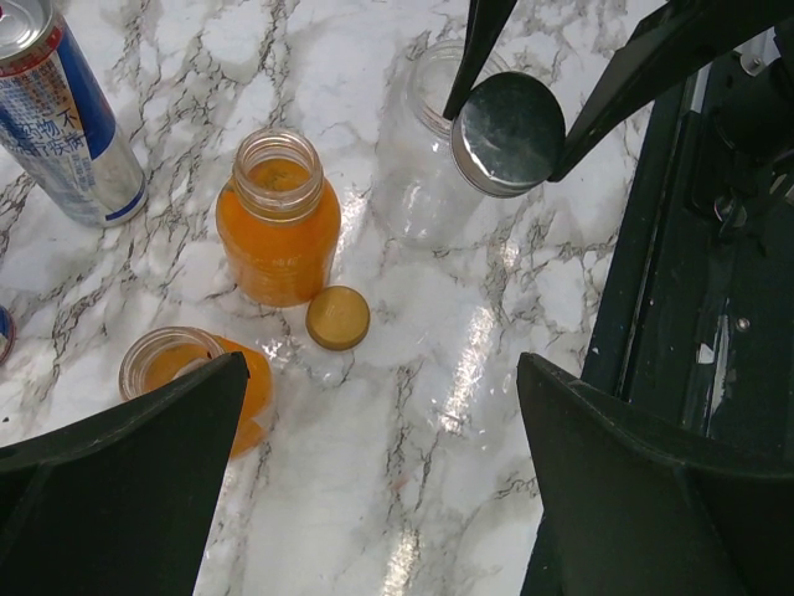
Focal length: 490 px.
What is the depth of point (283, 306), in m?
0.30
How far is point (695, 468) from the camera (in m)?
0.06
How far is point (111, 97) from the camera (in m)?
0.33
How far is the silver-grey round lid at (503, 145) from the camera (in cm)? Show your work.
True size ≈ 5.5 cm
Endpoints: (479, 188), (540, 83)
Size in the image = √((540 - 479)² + (188 - 83)²) = 121 px
Depth = focal length · true size / size in the image = 490 · 5.5 / 121 = 22.3 cm
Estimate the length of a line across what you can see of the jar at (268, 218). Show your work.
True size ≈ 6.1 cm
Endpoints: (216, 218), (340, 218)
Size in the image = 340 - 216 = 124 px
